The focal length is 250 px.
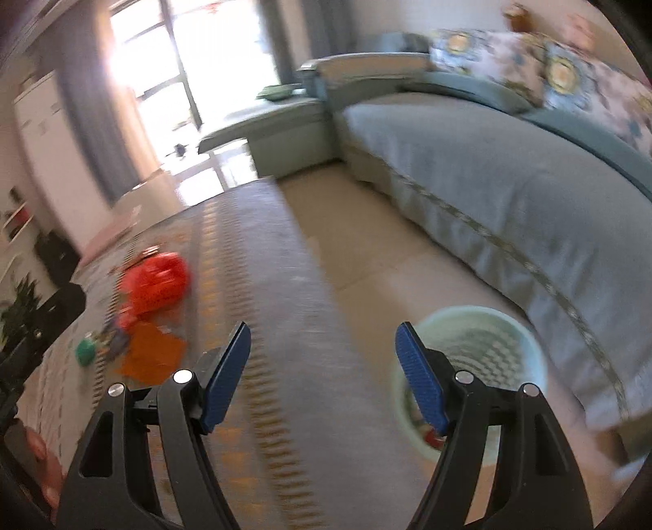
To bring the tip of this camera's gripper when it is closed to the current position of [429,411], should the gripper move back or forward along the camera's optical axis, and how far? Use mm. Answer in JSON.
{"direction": "back", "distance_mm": 60}

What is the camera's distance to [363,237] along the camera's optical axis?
94.1 centimetres

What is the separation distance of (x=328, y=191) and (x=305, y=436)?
1.175 m

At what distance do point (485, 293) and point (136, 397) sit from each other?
32.01 inches

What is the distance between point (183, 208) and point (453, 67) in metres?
1.324

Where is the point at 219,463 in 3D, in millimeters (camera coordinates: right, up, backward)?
(-100, -187, -165)

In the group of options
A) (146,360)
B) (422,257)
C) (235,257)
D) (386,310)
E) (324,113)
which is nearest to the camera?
(146,360)

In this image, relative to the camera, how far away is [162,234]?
48.8cm

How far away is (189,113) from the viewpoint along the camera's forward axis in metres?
1.828

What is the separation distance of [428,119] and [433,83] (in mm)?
440

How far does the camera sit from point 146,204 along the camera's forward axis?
0.683 m

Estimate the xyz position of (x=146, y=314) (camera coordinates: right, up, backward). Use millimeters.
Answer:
(-273, -75, -307)

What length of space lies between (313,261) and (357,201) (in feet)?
2.743

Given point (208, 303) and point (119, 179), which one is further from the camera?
point (119, 179)

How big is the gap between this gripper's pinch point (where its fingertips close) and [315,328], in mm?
138

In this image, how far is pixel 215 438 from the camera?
184 millimetres

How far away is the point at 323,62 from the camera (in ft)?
2.948

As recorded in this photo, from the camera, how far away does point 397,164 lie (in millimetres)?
834

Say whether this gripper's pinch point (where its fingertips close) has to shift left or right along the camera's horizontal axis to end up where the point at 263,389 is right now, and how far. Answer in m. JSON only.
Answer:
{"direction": "left", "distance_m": 0.062}

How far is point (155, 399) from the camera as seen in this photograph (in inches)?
2.39

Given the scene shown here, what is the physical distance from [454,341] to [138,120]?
2.609m

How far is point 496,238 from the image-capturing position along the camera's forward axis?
54.3 centimetres

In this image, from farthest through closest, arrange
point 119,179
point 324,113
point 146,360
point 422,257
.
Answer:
point 119,179 → point 324,113 → point 422,257 → point 146,360

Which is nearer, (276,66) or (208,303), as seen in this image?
(208,303)

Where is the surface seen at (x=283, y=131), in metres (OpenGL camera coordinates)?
(-0.224, 0.708, -1.183)

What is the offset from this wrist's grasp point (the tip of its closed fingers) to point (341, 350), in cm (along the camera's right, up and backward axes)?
(1.5, -5.0, -11.4)

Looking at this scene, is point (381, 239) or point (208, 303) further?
point (381, 239)
